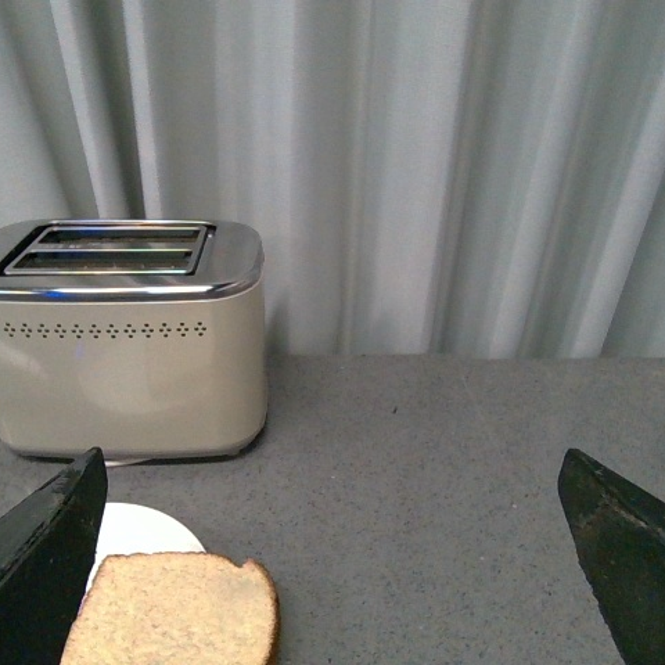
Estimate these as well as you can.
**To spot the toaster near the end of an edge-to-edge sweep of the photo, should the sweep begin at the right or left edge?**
right

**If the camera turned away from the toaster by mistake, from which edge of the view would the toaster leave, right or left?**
left

